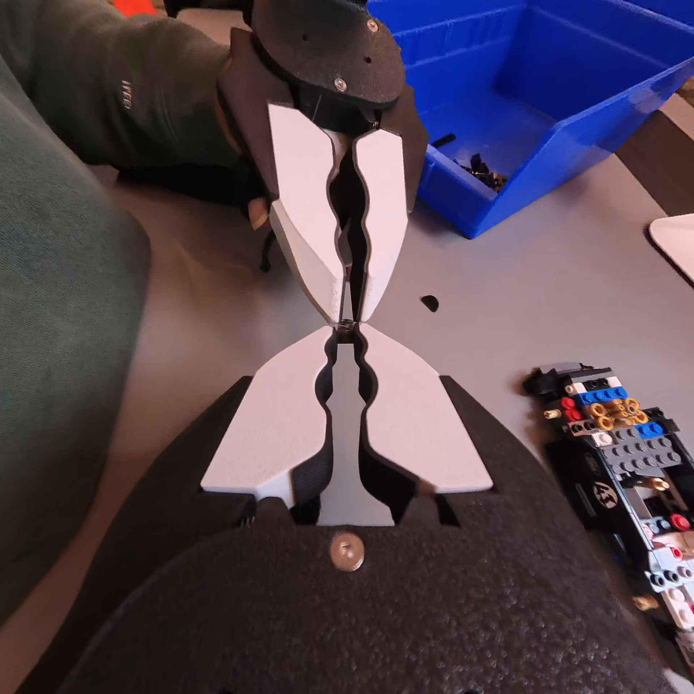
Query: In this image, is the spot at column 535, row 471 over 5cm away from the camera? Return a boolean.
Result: True
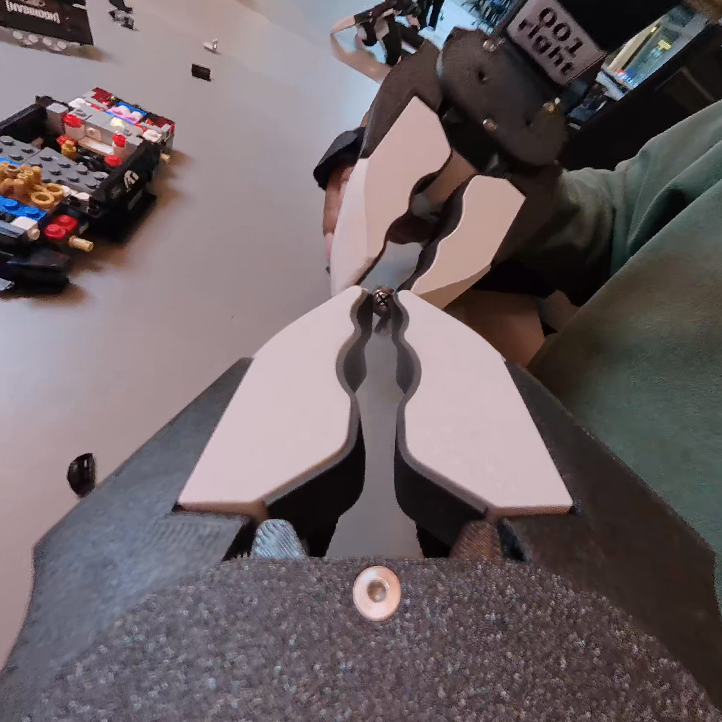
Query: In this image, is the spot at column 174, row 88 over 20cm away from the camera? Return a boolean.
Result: True
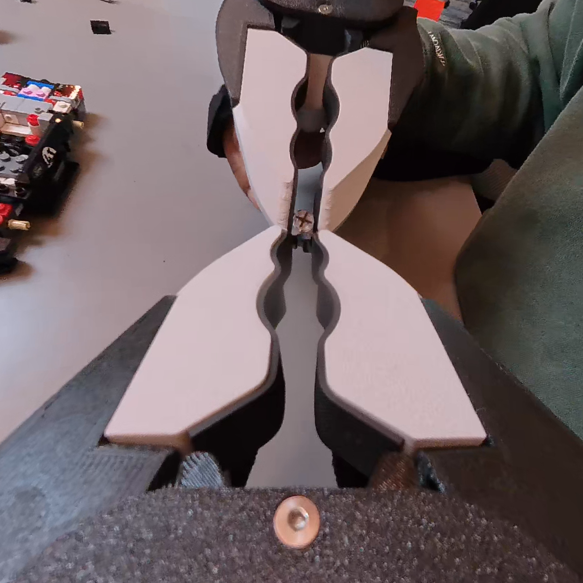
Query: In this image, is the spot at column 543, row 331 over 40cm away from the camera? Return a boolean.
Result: False
